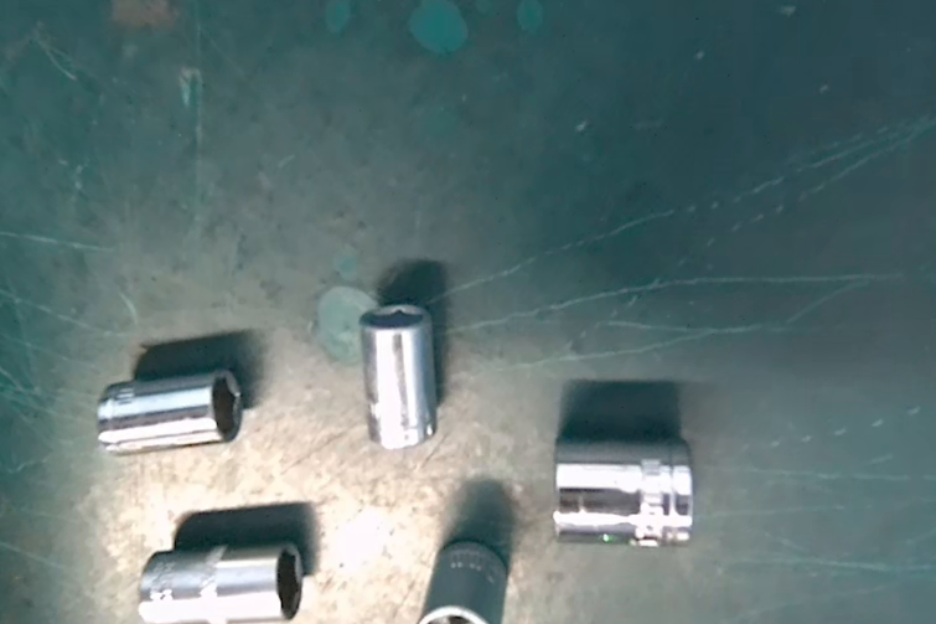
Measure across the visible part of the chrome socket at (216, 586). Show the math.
True size ≈ 2.8 cm
Opposite edges: (140, 590), (301, 583)
Apparent size = √((301 − 140)² + (590 − 583)²) = 161 px
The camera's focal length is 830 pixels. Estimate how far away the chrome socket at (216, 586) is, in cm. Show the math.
Depth = focal length × true size / apparent size = 830 × 2.8 / 161 = 14.4 cm
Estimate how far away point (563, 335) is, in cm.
13.4
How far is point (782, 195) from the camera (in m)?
0.123
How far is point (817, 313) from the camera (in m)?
0.128
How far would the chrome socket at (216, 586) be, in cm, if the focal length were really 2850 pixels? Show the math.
Depth = focal length × true size / apparent size = 2850 × 2.8 / 161 = 49.6 cm
